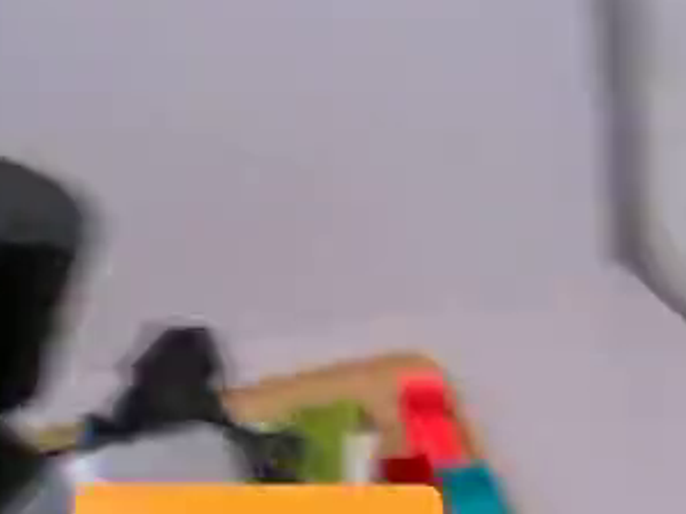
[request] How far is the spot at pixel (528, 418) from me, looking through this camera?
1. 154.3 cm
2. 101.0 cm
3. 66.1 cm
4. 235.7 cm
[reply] 3
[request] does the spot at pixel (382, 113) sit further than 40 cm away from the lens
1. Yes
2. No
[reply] 1
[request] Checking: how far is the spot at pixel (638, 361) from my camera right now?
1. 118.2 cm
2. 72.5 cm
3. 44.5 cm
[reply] 2
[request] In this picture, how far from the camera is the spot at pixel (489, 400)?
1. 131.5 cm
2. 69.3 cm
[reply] 2
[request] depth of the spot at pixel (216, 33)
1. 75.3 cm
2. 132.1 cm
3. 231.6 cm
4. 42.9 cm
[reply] 1
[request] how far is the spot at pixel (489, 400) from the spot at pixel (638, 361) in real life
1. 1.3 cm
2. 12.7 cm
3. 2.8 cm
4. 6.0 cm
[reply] 2
